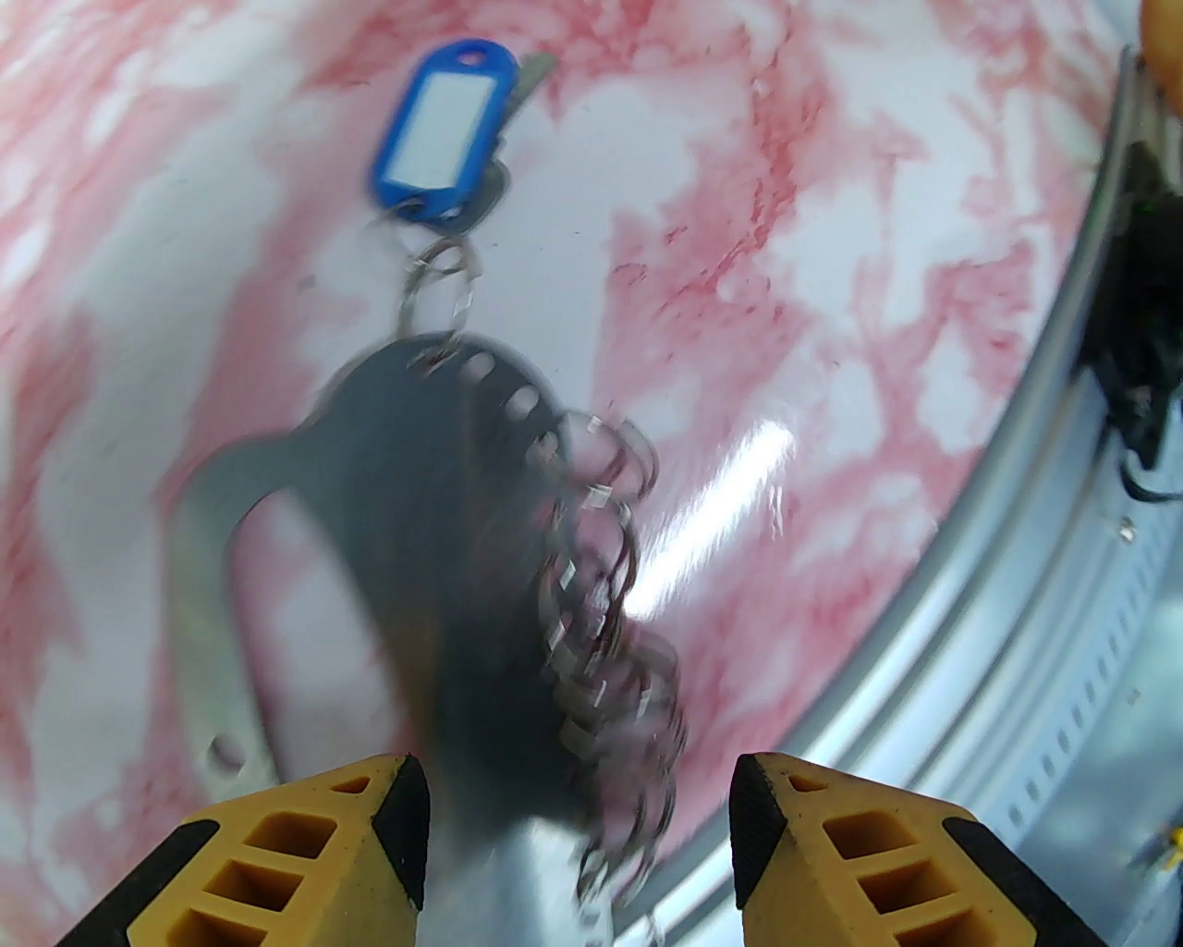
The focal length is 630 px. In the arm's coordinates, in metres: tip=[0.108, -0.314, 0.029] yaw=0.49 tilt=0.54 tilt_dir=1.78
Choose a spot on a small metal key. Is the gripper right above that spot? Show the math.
Small metal key: pixel (536, 67)
Going straight down, the gripper lands at: (524, 716)
Error right in the picture ≈ 0.000 m
Error up in the picture ≈ 0.138 m
Picture right, in the arm's axes = (cos(yaw), sin(yaw)) = (cos(0.49), sin(0.49)) = (0.882, 0.471)
Picture up, in the arm's axes = (-sin(yaw), cos(yaw)) = (-0.471, 0.882)
Move = error right × picture right + error up × picture up = 0.000 × (0.882, 0.471) + 0.138 × (-0.471, 0.882) = (-0.065, 0.122) m
New position = tip + move = (0.108, -0.314) + (-0.065, 0.122) = (0.043, -0.192) m
Length of the move = √((-0.065)² + 0.122²) = 0.138 m
Lined up (within 0.02 m)? 0.138 ≥ 0.02, so no
